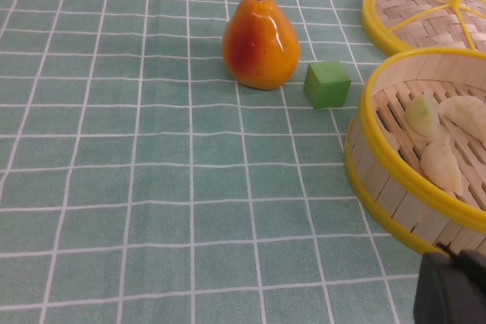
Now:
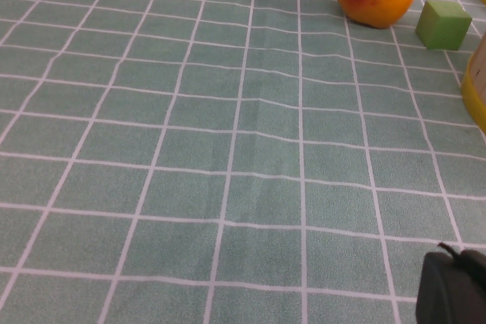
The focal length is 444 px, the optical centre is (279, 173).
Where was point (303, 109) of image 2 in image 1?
[194, 204]
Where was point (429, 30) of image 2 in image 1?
[313, 92]
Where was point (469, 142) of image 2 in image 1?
[348, 217]
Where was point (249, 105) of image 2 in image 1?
[140, 210]
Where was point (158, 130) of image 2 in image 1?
[49, 258]
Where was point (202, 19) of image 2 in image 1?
[88, 104]
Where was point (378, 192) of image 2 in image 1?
[264, 292]
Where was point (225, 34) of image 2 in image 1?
[114, 121]
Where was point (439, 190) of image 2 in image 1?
[319, 279]
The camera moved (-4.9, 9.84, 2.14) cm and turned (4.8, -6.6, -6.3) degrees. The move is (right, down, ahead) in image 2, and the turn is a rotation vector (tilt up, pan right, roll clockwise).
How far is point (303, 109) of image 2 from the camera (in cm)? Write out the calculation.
Match in image 1: (194, 204)
Lens distortion: small
Without the rotation = (194, 204) rotated by (-4.8, 6.6, 6.3) degrees = (241, 234)
Shift in y = 234 - 109 = 125 px
Pixels from centre = 234 - 173 = 61 px
Depth = (focal length * move down - pixels from centre * move ahead) / shift = (444 * 9.84 - 61 * 2.14) / 125 = (4368.96 - 130.54) / 125 = 4238.42 / 125 = 33.9 cm
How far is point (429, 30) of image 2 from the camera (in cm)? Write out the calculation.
Match in image 1: (313, 92)
Lens distortion: small
Without the rotation = (313, 92) rotated by (-4.8, 6.6, 6.3) degrees = (371, 136)
Shift in y = 136 - 30 = 106 px
Pixels from centre = 136 - 173 = -37 px
Depth = (focal length * move down - pixels from centre * move ahead) / shift = (444 * 9.84 - (-37) * 2.14) / 106 = (4368.96 - (-79.18)) / 106 = 4448.14 / 106 = 42.0 cm
